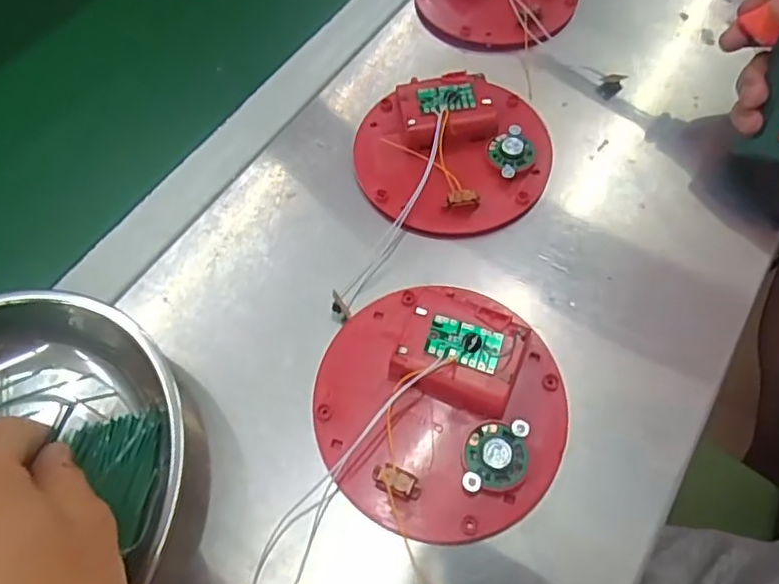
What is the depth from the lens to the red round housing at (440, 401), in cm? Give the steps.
Edge pixels: (440, 285), (440, 546)
True size parallel to the image plane ≈ 12.9 cm
Size in pixels = 546 - 285 = 261 px
Focal length ≈ 610 px
Depth = focal length * true size / size in pixels = 610 * 12.9 / 261 = 30.1 cm
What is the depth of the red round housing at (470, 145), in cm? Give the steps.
Edge pixels: (352, 153), (552, 153)
True size parallel to the image plane ≈ 12.6 cm
Size in pixels = 552 - 352 = 200 px
Depth = focal length * true size / size in pixels = 610 * 12.6 / 200 = 38.4 cm
